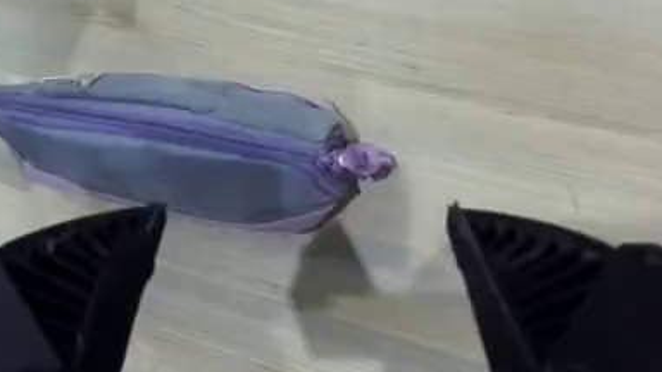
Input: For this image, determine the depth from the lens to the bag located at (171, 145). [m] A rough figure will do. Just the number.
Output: 0.33
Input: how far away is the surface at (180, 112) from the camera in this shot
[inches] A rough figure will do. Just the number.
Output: 13
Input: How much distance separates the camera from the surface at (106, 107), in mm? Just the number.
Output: 327
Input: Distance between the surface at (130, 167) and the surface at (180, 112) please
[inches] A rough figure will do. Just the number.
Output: 2
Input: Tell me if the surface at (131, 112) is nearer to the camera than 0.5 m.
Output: yep
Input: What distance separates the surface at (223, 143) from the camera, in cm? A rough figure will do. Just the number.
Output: 32
